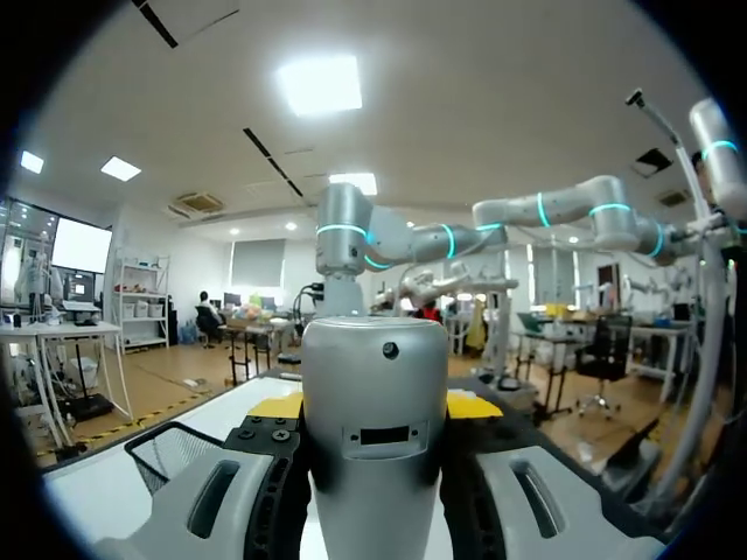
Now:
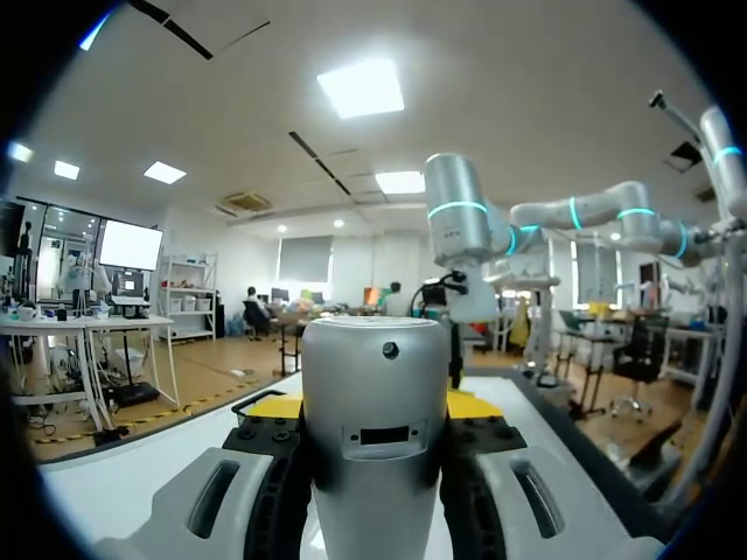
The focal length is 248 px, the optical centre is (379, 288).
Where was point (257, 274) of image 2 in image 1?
[209, 279]
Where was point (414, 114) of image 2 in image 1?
[372, 113]
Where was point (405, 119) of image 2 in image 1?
[362, 118]
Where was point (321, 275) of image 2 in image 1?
[274, 280]
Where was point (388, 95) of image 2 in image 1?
[347, 92]
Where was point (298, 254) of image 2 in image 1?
[250, 258]
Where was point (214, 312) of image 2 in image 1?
[166, 318]
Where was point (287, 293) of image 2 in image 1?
[239, 298]
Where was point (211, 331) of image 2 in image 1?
[165, 339]
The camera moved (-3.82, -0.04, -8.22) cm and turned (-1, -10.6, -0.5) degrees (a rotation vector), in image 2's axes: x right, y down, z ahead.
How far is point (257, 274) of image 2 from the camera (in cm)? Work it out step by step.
In image 1: (209, 279)
Lens distortion: too large to triangulate
Estimated depth ≈ 540.4 cm
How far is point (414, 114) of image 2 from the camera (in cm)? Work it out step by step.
In image 1: (372, 113)
Lens distortion: too large to triangulate
Estimated depth ≈ 185.6 cm
